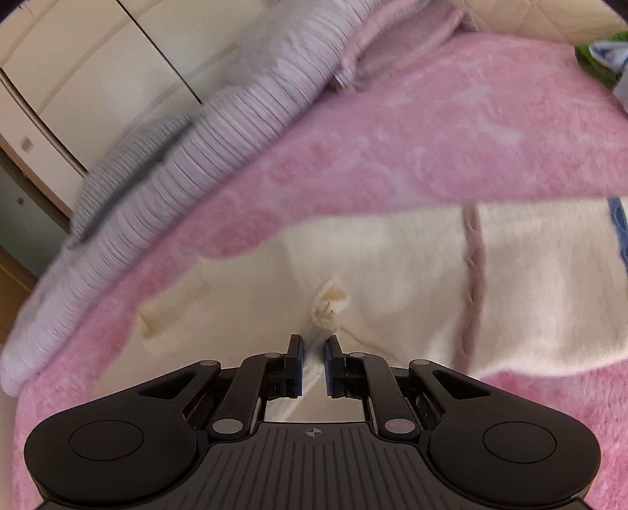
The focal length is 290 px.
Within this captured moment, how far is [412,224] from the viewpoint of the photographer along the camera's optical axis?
251 mm

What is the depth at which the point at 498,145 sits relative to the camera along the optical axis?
0.248m

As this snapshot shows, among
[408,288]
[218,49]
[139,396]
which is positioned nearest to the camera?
[139,396]

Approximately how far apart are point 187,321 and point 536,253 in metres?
0.370

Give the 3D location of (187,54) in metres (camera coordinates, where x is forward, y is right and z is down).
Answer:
(1.326, -0.791, -1.362)

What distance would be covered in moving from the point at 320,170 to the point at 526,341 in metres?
0.320

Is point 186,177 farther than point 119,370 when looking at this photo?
Yes

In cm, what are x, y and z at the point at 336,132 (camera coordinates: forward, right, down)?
(42.2, 3.6, -21.9)

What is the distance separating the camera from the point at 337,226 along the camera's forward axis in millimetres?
297

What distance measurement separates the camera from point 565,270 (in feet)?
0.491

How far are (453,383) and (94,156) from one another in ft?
7.056

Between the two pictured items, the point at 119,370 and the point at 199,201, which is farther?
the point at 199,201

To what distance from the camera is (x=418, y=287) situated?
21.3 centimetres

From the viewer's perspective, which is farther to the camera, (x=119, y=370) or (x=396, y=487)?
(x=119, y=370)

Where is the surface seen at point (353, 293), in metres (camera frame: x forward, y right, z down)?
(0.241, 0.033, 0.018)

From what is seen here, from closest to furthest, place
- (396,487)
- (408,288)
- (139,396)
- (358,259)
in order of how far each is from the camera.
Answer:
(396,487) < (139,396) < (408,288) < (358,259)

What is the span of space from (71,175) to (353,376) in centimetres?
217.7

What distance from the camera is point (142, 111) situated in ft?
4.647

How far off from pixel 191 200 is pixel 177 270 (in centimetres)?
15.4

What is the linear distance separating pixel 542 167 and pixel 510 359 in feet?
0.637

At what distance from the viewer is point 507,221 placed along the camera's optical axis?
0.199m

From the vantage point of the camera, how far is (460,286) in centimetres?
19.3

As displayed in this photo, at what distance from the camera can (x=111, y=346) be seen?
1.324ft
